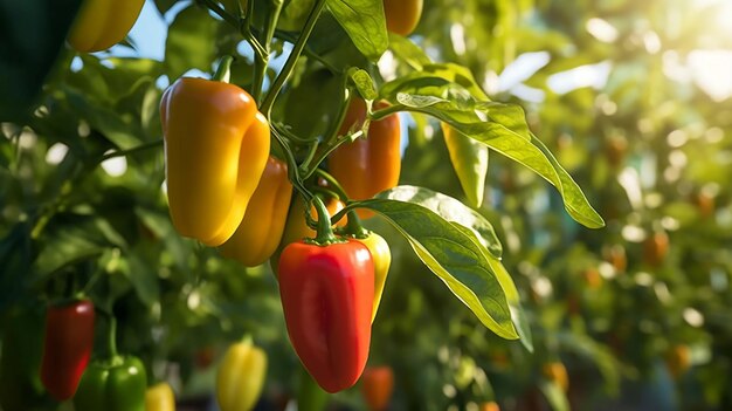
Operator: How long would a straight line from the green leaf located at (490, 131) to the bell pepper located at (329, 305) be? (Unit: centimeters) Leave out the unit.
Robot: 14.2
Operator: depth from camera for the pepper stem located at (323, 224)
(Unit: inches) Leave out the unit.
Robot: 26.6
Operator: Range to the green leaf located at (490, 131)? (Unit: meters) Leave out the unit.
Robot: 0.677
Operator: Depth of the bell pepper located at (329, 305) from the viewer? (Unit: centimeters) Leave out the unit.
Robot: 66.8
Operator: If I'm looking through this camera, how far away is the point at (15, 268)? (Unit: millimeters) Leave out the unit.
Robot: 811
